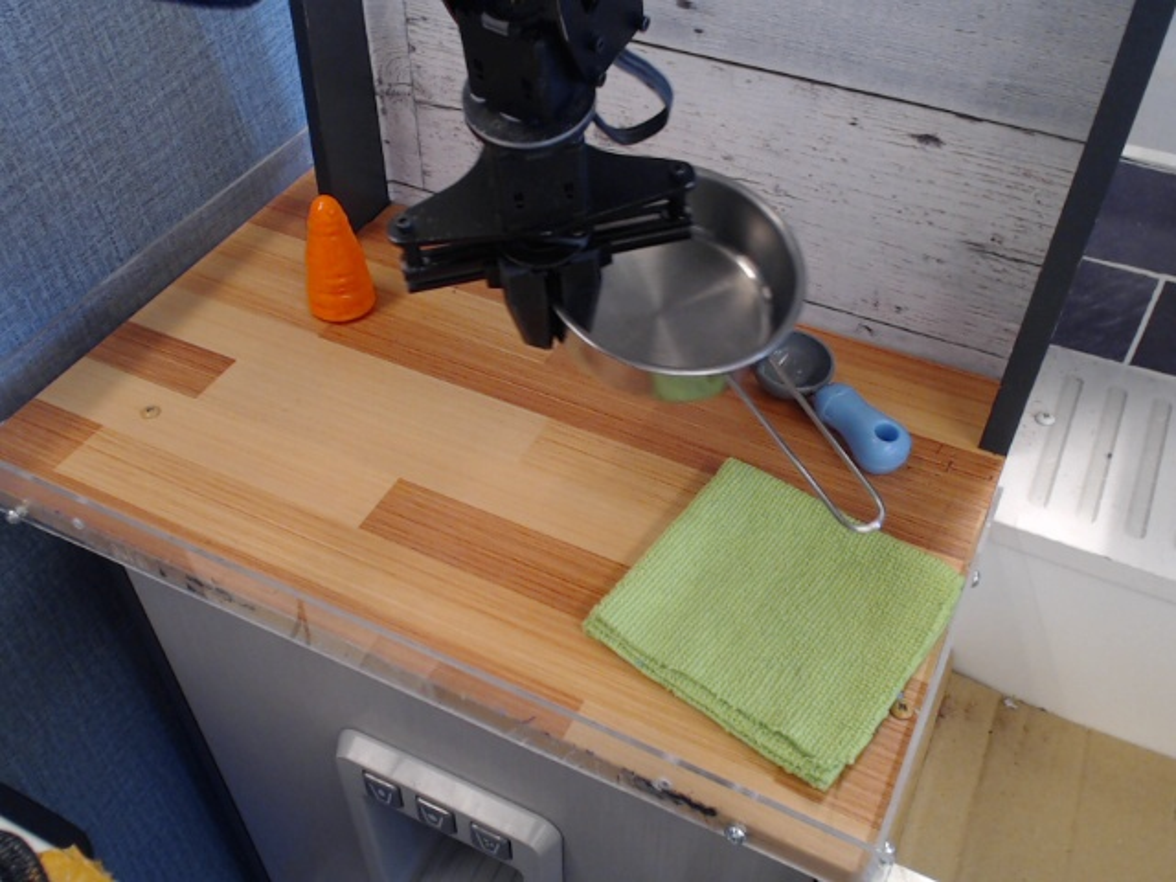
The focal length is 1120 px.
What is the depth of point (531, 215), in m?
0.360
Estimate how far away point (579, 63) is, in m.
0.303
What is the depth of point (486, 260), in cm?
38.4
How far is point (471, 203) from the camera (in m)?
0.371
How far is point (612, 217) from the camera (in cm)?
38.7
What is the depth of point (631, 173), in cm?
37.3
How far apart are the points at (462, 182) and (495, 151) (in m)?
0.044
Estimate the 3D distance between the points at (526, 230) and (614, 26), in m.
0.075
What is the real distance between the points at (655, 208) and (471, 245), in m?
0.065
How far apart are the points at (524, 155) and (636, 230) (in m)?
0.062
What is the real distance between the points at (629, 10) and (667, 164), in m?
0.066
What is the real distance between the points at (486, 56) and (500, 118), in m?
0.021
